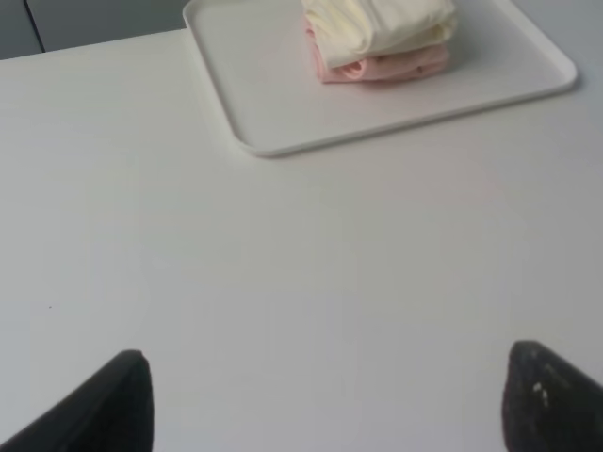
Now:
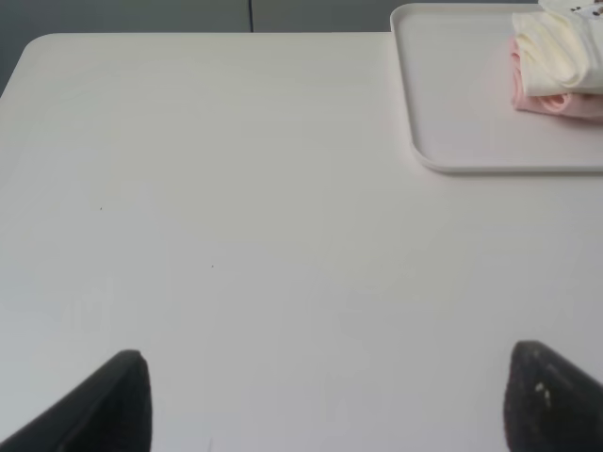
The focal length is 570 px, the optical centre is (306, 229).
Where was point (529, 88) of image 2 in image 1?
[328, 60]
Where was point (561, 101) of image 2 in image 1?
[359, 67]
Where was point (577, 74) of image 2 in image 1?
[365, 40]
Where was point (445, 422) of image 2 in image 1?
[321, 393]
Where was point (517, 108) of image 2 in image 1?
[323, 82]
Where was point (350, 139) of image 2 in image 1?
[170, 144]
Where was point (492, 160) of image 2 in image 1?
[311, 135]
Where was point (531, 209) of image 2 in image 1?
[356, 173]
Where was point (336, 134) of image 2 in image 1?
[155, 141]
